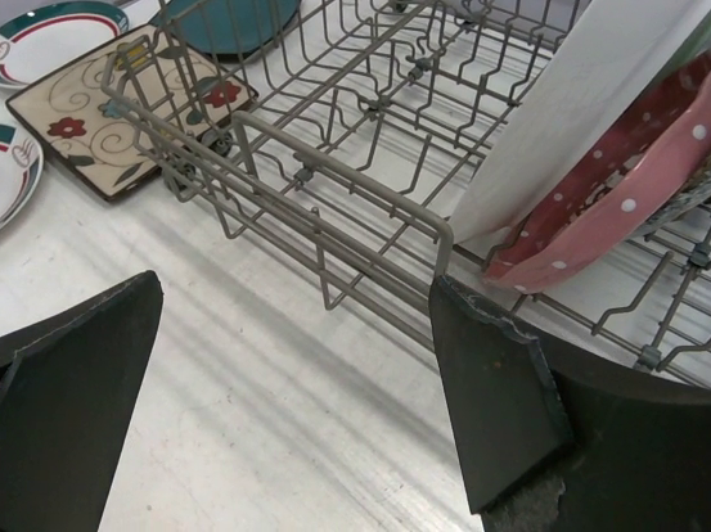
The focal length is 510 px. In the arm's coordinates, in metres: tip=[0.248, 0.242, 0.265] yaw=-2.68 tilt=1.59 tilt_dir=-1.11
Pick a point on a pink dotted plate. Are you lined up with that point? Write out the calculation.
Pink dotted plate: pixel (676, 149)
Spot straight below the gripper: (333, 490)
Offset right in the picture ≈ 0.179 m
Offset up in the picture ≈ 0.103 m
Picture right, in the arm's axes = (cos(yaw), sin(yaw)) = (cos(-2.68), sin(-2.68)) = (-0.895, -0.445)
Picture up, in the arm's axes = (-sin(yaw), cos(yaw)) = (0.445, -0.895)
Move = offset right · picture right + offset up · picture up = 0.179 · (-0.895, -0.445) + 0.103 · (0.445, -0.895) = (-0.114, -0.172) m
Goal = tip + move = (0.248, 0.242) + (-0.114, -0.172) = (0.134, 0.070) m
Length of the move = √((-0.114)² + (-0.172)²) = 0.206 m
Lined up (within 0.02 m)? 0.206 ≥ 0.02, so no
